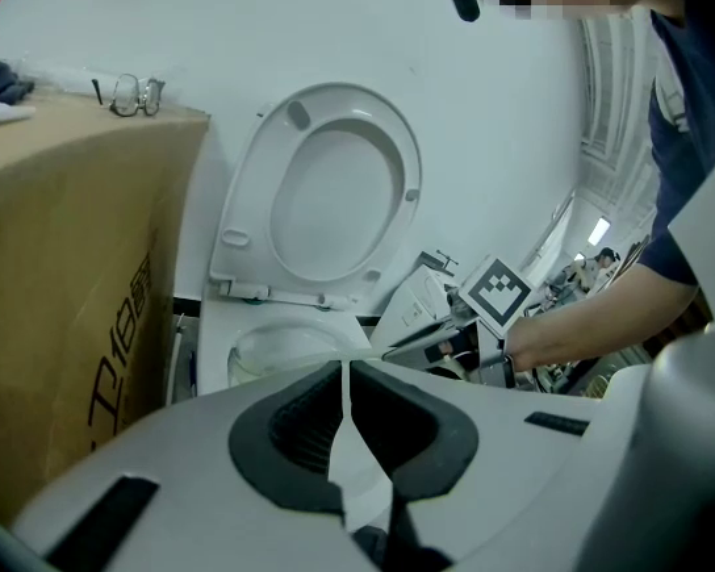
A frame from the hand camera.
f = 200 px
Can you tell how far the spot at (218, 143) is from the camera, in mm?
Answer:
324 millimetres
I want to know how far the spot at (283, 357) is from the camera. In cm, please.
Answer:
45.2 centimetres
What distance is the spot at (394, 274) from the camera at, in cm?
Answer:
96.8 centimetres
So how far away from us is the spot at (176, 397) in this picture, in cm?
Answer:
41.1 centimetres
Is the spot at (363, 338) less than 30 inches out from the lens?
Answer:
yes
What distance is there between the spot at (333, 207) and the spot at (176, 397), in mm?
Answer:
678 millimetres
